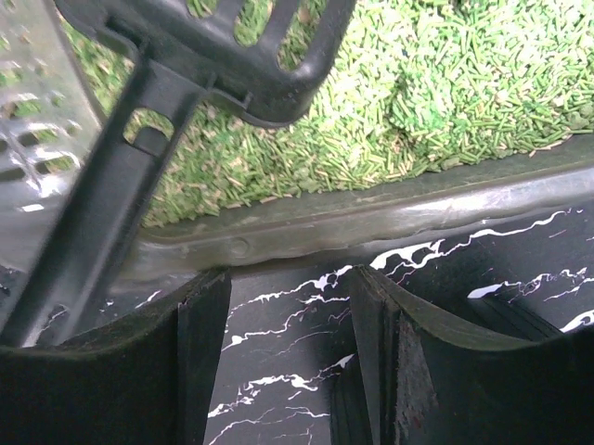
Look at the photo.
Between the spot at <129, 39> and the spot at <161, 354>, the one closer to the camera is the spot at <161, 354>.
Of the spot at <187, 87> and the spot at <313, 153>, nearest the camera position is the spot at <187, 87>.
In camera coordinates, the spot at <154, 105> has a depth of 12 cm.
The real-world distance between the spot at <187, 87> and the spot at <129, 39> is approximately 2 cm.
The photo places the spot at <112, 159> at a depth of 12 cm.
